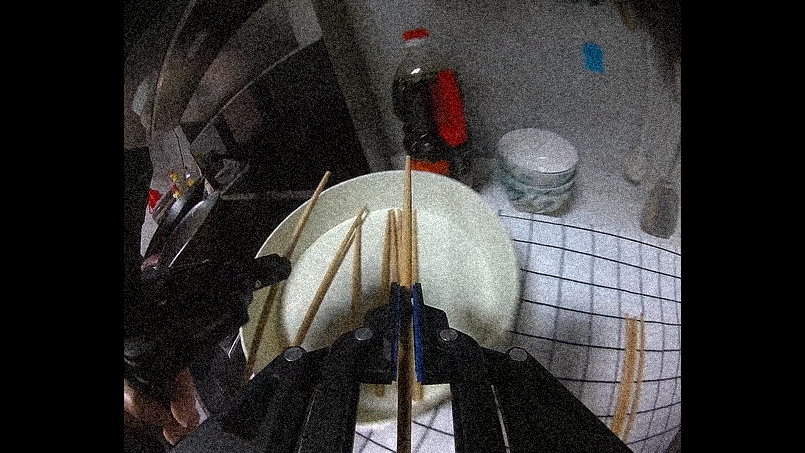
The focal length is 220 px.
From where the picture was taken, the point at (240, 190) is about 70.0 cm away.
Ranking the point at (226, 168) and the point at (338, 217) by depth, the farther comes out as the point at (226, 168).
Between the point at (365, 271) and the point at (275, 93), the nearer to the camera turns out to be the point at (365, 271).
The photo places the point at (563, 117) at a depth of 24.5 cm.
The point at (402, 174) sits 28.5 cm from the camera.
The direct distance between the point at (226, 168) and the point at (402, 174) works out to 108.9 cm.
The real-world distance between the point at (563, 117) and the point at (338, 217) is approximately 38.4 cm.
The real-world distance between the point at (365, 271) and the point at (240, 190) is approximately 77.0 cm.
